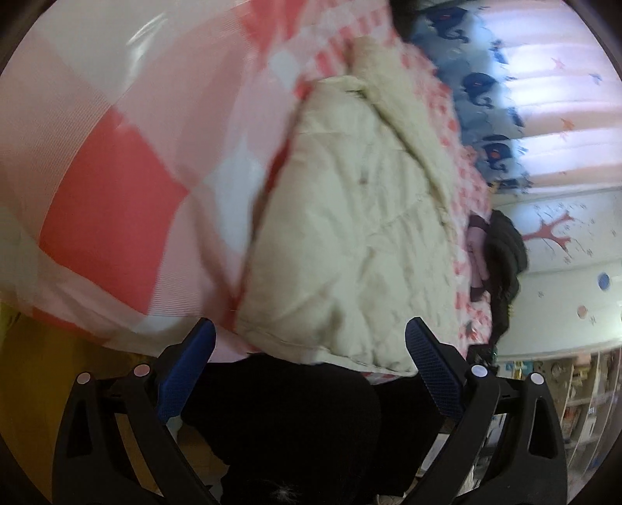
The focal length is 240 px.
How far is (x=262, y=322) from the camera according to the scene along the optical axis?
0.430 feet

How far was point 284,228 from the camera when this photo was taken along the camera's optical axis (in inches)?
5.64

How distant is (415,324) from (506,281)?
3.420 feet

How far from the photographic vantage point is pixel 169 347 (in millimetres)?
79

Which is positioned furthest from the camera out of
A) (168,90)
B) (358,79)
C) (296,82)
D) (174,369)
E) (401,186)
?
(401,186)

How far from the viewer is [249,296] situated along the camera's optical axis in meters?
0.132

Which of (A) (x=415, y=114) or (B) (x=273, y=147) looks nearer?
(B) (x=273, y=147)

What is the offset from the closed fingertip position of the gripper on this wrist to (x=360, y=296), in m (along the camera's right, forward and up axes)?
(0.048, 0.086, -0.006)

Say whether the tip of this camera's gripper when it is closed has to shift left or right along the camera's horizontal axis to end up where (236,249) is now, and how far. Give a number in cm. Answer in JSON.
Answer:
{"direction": "left", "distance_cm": 4.1}

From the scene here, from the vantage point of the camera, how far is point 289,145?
0.561 feet

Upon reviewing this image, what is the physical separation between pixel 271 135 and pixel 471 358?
2.191 feet

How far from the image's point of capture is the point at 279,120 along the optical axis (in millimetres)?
162

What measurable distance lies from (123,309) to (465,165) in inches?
55.55

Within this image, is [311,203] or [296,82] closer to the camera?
[311,203]

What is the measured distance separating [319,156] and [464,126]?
1481 mm

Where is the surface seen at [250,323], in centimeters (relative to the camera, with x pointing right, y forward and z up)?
(-3.3, 13.0, -4.0)

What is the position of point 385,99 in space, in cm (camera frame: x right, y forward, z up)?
(13.0, 32.5, 25.9)

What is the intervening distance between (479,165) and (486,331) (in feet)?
3.740

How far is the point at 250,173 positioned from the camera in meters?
0.139

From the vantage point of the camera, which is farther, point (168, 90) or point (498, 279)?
point (498, 279)

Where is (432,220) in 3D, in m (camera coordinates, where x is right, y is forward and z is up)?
(0.243, 0.422, 0.066)

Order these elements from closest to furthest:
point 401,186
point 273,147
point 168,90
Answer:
point 168,90 → point 273,147 → point 401,186

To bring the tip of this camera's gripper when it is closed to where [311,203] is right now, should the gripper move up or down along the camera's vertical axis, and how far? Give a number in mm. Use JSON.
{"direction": "up", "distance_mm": 67}

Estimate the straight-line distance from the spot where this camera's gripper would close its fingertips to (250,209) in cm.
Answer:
7.2

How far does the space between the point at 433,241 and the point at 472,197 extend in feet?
3.119

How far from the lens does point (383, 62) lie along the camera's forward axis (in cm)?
37.4

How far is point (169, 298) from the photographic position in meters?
0.102
